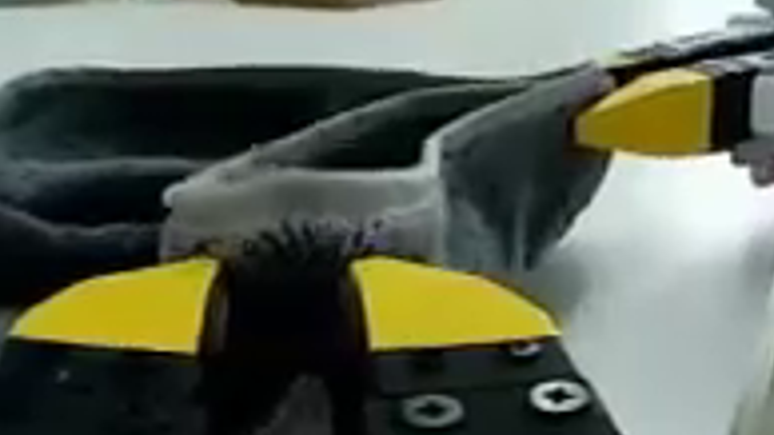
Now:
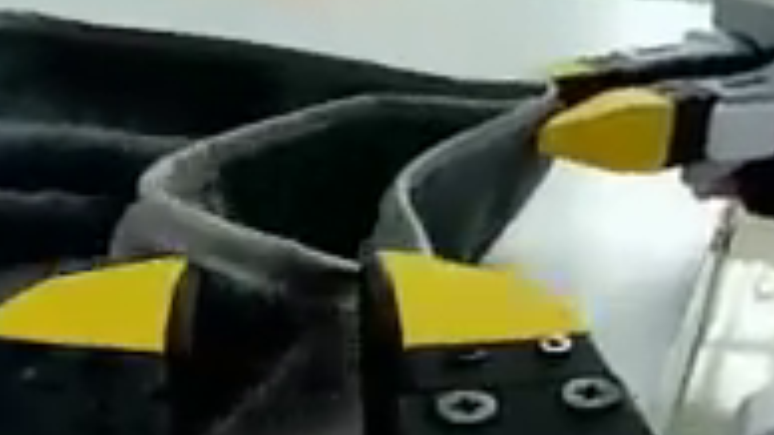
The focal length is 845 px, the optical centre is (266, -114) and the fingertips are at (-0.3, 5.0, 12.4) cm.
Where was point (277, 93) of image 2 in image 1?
[335, 104]
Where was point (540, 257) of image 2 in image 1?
[600, 251]
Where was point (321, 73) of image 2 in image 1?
[382, 80]
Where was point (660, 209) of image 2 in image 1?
[719, 195]
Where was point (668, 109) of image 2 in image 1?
[706, 86]
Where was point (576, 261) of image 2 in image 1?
[641, 252]
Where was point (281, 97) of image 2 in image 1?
[339, 108]
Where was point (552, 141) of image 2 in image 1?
[595, 130]
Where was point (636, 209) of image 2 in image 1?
[698, 196]
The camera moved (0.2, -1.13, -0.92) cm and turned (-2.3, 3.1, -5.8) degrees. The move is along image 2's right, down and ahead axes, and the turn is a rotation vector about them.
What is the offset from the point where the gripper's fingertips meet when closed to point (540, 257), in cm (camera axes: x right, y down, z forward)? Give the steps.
Same point in image 1: (600, 251)
Lens distortion: too large to triangulate
Depth by eye ≈ 27.2 cm
Right of the camera ≈ 9.9 cm
Down from the camera ≈ 13.4 cm
Offset = (right, down, depth) - fingertips = (9.9, 13.4, 27.2) - (-0.3, 5.0, 12.4) = (10.2, 8.4, 14.8) cm
If I closed now, would that point be between the fingertips? no
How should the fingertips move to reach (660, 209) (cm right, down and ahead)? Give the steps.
Same point in image 1: (719, 195)
Lens distortion: too large to triangulate
Depth by eye ≈ 31.0 cm
Right of the camera ≈ 16.6 cm
Down from the camera ≈ 13.6 cm
Offset = (right, down, depth) - fingertips = (16.6, 13.6, 31.0) - (-0.3, 5.0, 12.4) = (16.9, 8.6, 18.6) cm
If I closed now, would that point be between the fingertips? no
